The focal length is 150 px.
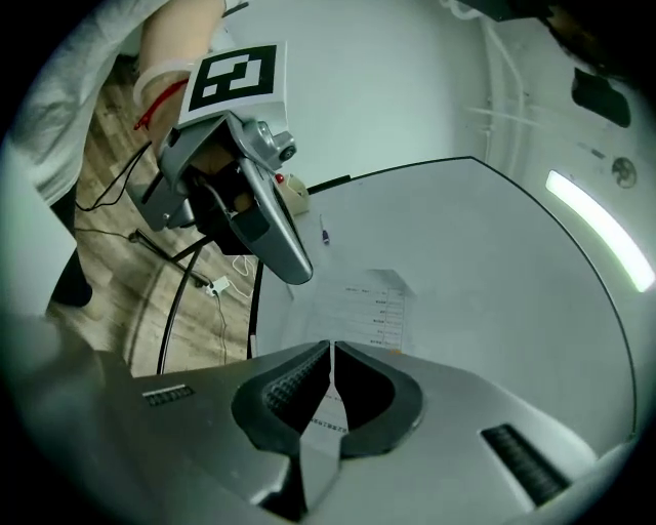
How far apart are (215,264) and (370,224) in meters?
1.408

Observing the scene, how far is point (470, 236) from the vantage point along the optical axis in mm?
276

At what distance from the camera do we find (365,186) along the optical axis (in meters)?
0.500

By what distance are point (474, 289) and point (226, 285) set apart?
1559 mm

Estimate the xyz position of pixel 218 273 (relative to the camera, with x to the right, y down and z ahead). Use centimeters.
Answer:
(-99.1, 10.1, 121.5)

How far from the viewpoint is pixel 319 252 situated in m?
0.370

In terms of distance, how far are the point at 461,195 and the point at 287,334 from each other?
0.580 m

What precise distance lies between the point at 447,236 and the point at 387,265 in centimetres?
15.8

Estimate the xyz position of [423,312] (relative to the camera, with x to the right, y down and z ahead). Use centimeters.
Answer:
(15.2, 8.2, 22.4)

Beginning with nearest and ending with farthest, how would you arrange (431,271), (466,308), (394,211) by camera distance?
(466,308), (431,271), (394,211)

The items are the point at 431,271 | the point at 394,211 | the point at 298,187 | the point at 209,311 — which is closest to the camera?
the point at 431,271

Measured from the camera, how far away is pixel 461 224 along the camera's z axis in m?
0.301

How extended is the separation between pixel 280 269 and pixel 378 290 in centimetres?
20.4

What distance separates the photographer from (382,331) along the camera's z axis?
22.5cm

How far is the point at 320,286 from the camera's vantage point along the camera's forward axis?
0.310 metres

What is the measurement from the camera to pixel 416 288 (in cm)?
25.1

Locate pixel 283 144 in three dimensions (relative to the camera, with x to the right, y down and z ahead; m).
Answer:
(-0.042, -0.108, 0.119)

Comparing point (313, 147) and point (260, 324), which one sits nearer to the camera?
point (260, 324)

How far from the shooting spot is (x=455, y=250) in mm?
269

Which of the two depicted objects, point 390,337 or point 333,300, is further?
point 333,300

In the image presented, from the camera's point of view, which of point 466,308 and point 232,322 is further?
point 232,322

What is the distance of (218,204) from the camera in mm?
93

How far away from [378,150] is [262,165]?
1.880 m
